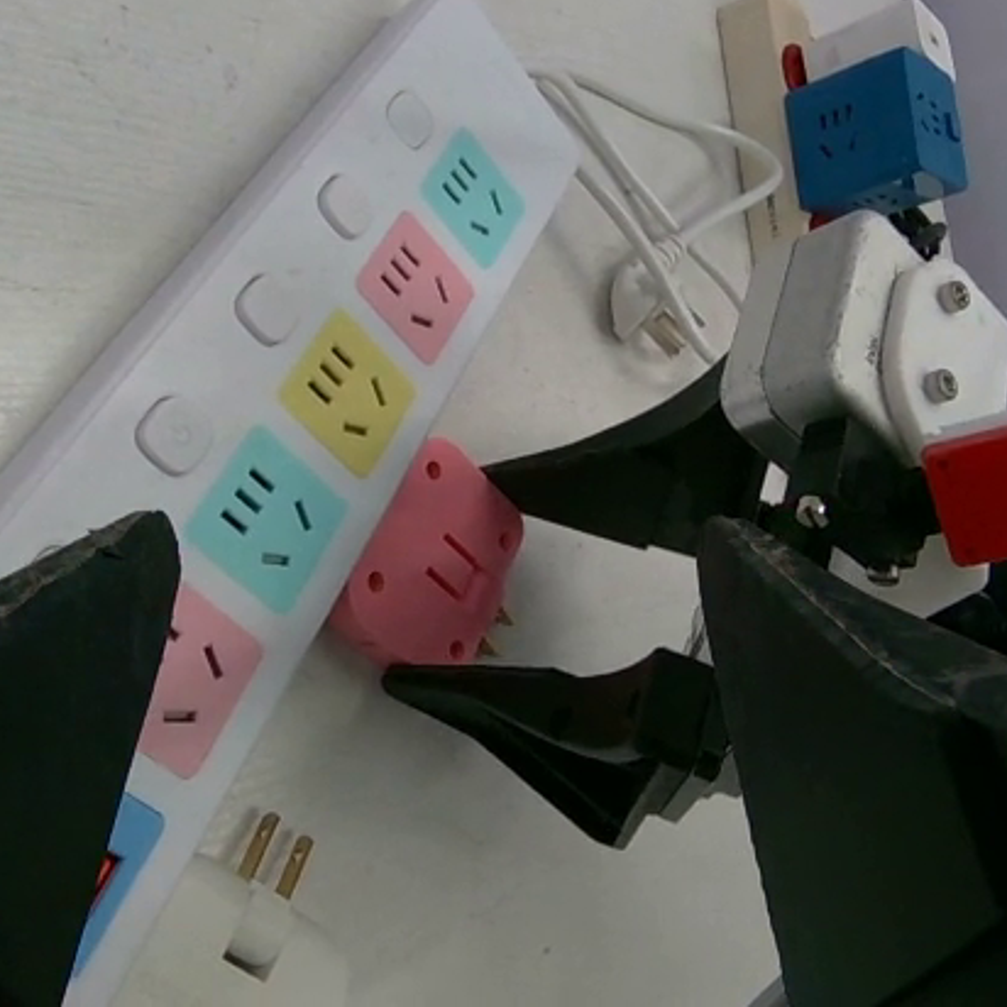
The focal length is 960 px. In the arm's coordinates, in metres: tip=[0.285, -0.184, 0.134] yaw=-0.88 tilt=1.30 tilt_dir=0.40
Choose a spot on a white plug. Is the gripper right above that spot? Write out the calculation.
White plug: at (233, 944)
Going straight down, the gripper lands at: (96, 597)
Offset right in the picture ≈ 0.039 m
Offset up in the picture ≈ -0.079 m
Picture right, in the arm's axes = (cos(yaw), sin(yaw)) = (cos(-0.88), sin(-0.88)) = (0.637, -0.771)
Picture up, in the arm's axes = (-sin(yaw), cos(yaw)) = (0.771, 0.637)
Move = offset right × picture right + offset up × picture up = 0.039 × (0.637, -0.771) + (-0.079) × (0.771, 0.637) = (-0.036, -0.080) m
Goal = tip + move = (0.285, -0.184) + (-0.036, -0.080) = (0.249, -0.264) m
Length of the move = √((-0.036)² + (-0.080)²) = 0.088 m
Lined up (within 0.02 m)? 0.088 ≥ 0.02, so no
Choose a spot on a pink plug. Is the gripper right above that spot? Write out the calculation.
Pink plug: at (419, 602)
Going straight down, the gripper lands at: (96, 597)
Offset right in the picture ≈ 0.088 m
Offset up in the picture ≈ 0.005 m
Picture right, in the arm's axes = (cos(yaw), sin(yaw)) = (cos(-0.88), sin(-0.88)) = (0.637, -0.771)
Picture up, in the arm's axes = (-sin(yaw), cos(yaw)) = (0.771, 0.637)
Move = offset right × picture right + offset up × picture up = 0.088 × (0.637, -0.771) + 0.005 × (0.771, 0.637) = (0.060, -0.065) m
Goal = tip + move = (0.285, -0.184) + (0.060, -0.065) = (0.345, -0.249) m
Length of the move = √(0.060² + (-0.065)²) = 0.088 m
Lined up (within 0.02 m)? 0.088 ≥ 0.02, so no
